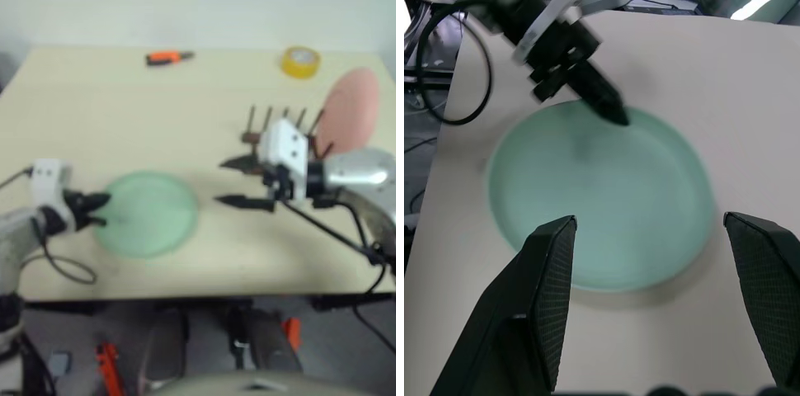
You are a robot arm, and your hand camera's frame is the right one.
1. Tell me how far into the scene the point at (654, 322) sits, measured from the camera. Answer in mm. Return JSON.
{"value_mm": 226}
2. The plate near (606, 199) to the point at (465, 265), how far? Answer in mm. Return JSON.
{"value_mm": 121}
3. depth check: the point at (559, 294) vs the plate near (606, 199), which is farther
Return JSON.
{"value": "plate near (606, 199)"}
4. How distant is the point at (532, 190) from the point at (552, 39)? Answer in mm. Return JSON.
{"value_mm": 121}
5. What's the length of the vector from the point at (779, 15) to the point at (654, 322)? Answer in mm. Return JSON.
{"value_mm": 803}
